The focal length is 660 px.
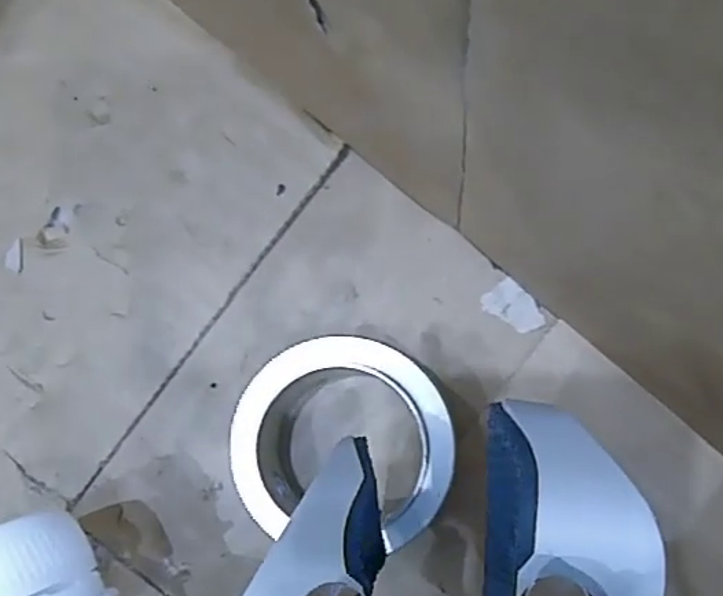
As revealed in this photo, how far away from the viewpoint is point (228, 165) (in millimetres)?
172

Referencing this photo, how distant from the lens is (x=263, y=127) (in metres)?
0.172

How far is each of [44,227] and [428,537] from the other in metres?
0.115

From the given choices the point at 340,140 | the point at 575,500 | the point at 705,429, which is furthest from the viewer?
the point at 340,140

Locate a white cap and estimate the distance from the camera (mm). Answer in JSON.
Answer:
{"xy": [10, 581], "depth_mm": 131}

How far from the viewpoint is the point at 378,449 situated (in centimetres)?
15.8

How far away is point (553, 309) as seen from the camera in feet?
0.496

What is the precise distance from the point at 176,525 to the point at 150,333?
0.046m

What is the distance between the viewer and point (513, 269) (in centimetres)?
15.0

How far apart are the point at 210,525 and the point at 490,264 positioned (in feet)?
0.297

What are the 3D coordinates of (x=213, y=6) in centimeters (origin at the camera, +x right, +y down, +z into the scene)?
(-2.9, -5.6, 15.2)

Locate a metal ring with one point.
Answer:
(253,436)

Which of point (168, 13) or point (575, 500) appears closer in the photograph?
point (575, 500)

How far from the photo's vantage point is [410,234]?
16.4cm

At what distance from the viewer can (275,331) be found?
0.165 meters

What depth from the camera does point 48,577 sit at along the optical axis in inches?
5.30

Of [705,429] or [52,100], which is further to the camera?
[52,100]

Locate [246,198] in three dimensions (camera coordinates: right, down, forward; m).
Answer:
(-0.027, -0.022, 0.170)

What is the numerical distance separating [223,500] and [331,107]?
0.301ft
